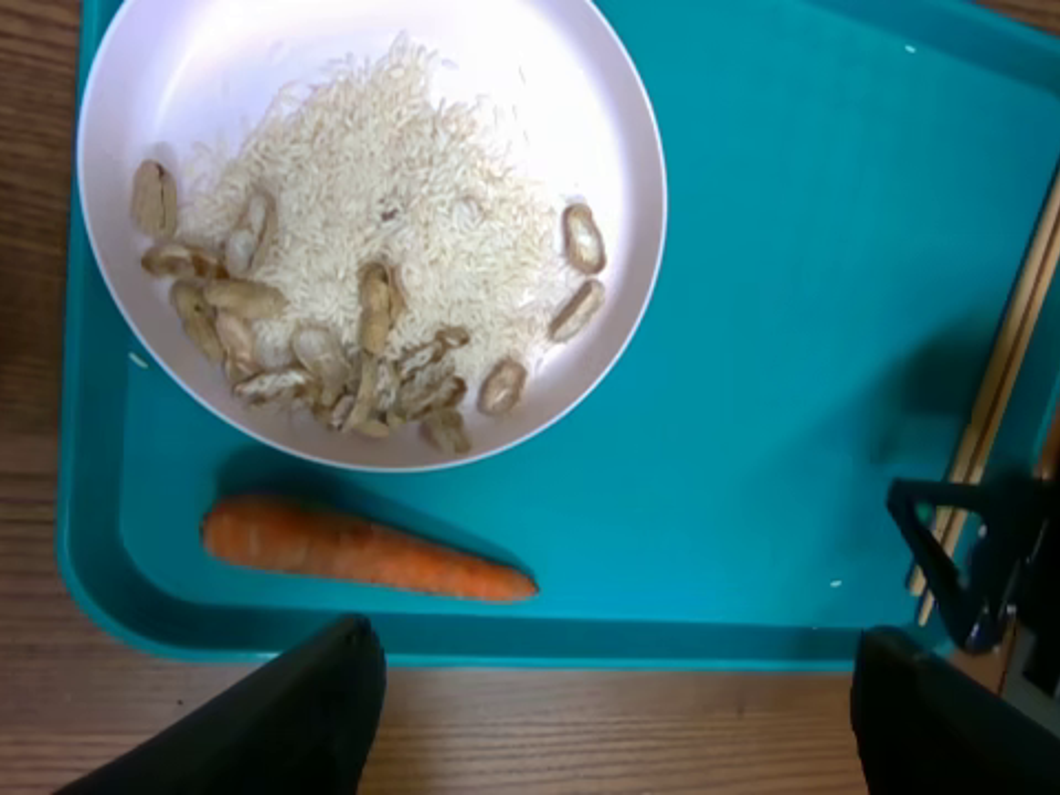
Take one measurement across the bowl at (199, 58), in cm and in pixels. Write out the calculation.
Actual size ≈ 18.4 cm
Edges: (89, 235), (663, 235)
Size in the image = 663 - 89 = 574 px
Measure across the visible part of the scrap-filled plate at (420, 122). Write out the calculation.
Actual size ≈ 18.4 cm
Edges: (89, 235), (663, 235)
Size in the image = 663 - 89 = 574 px
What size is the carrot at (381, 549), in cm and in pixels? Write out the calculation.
Actual size ≈ 11.3 cm
Edges: (204, 524), (510, 568)
Size in the image = √((510 - 204)² + (568 - 524)²) = 309 px
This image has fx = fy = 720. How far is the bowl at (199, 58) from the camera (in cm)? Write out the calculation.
Depth = focal length · actual size / size in the image = 720 · 18.4 / 574 = 23.1 cm
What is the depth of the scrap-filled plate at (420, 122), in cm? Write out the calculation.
Depth = focal length · actual size / size in the image = 720 · 18.4 / 574 = 23.1 cm
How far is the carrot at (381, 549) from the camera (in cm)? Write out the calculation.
Depth = focal length · actual size / size in the image = 720 · 11.3 / 309 = 26.3 cm
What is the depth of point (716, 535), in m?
0.333
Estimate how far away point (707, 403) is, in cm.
31.4
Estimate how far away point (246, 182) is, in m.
0.233
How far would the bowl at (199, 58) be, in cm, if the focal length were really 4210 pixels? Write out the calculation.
Depth = focal length · actual size / size in the image = 4210 · 18.4 / 574 = 135.0 cm
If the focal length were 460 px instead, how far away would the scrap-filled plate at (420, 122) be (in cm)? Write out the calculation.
Depth = focal length · actual size / size in the image = 460 · 18.4 / 574 = 14.7 cm
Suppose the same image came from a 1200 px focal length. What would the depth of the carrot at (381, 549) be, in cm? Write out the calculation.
Depth = focal length · actual size / size in the image = 1200 · 11.3 / 309 = 43.9 cm
